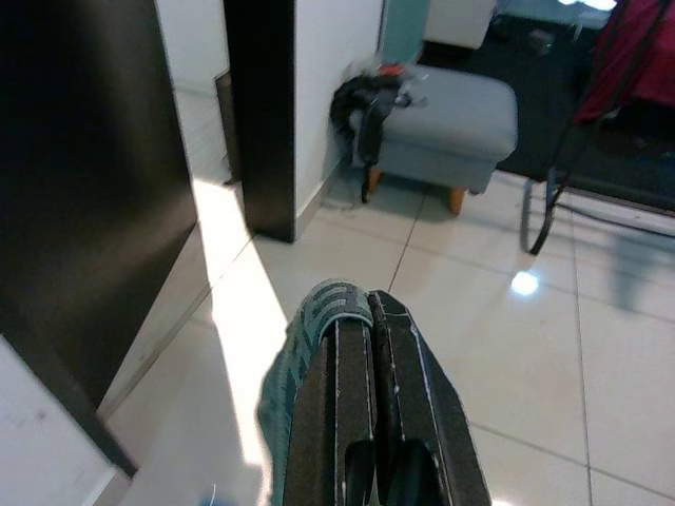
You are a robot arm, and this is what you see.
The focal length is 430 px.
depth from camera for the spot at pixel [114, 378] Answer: 97 centimetres
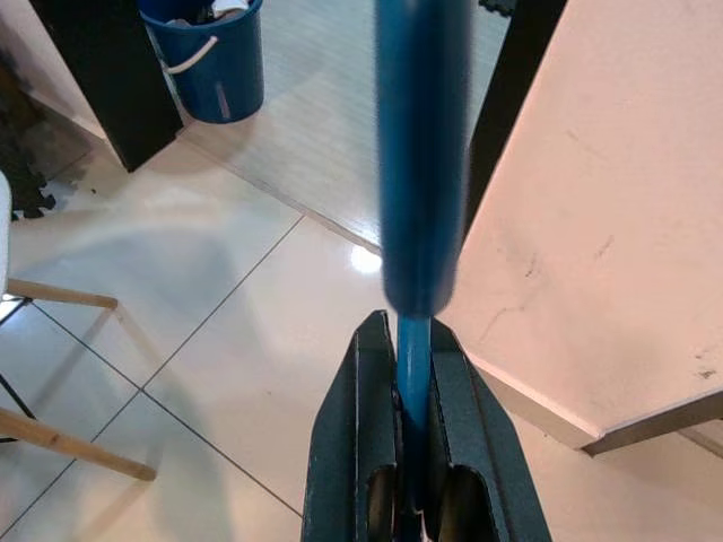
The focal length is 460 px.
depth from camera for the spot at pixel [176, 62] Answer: 110 centimetres
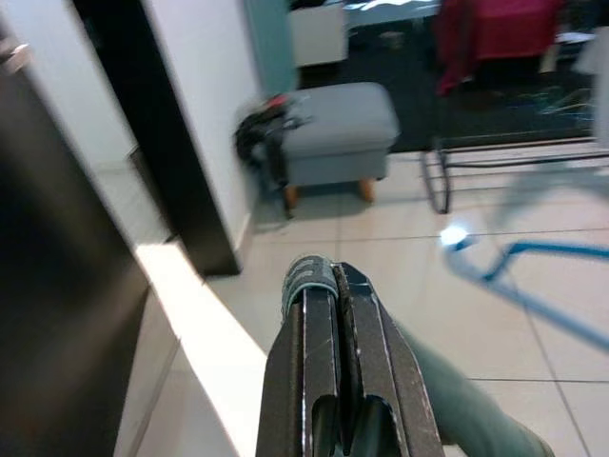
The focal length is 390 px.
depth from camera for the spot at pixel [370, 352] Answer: 7 centimetres
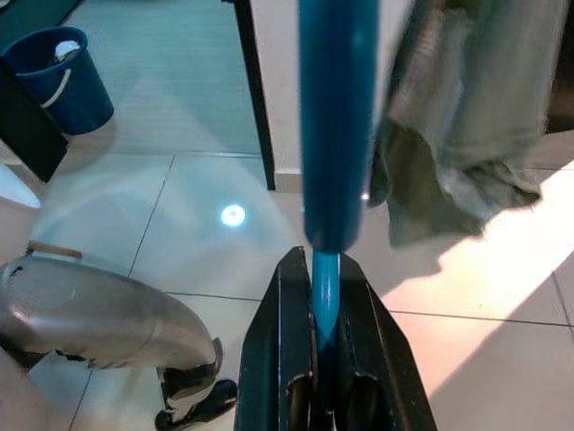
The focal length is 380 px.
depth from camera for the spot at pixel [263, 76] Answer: 79 centimetres
